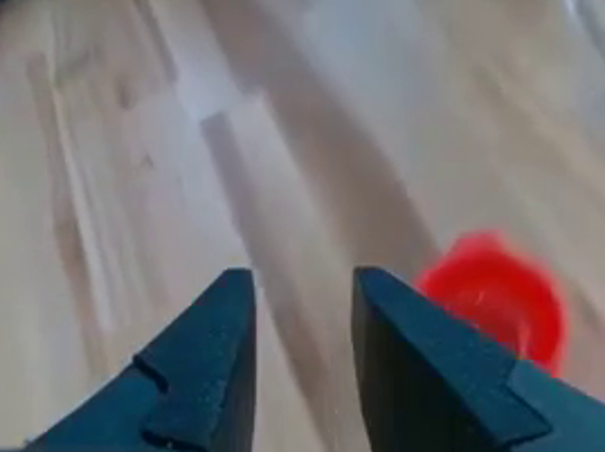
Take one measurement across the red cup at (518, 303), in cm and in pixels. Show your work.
Actual size ≈ 5.5 cm
Edges: (446, 255), (566, 335)
Size in the image = √((566 − 446)² + (335 − 255)²) = 144 px
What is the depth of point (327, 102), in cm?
42.7
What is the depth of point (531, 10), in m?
0.41
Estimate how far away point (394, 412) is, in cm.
8.4
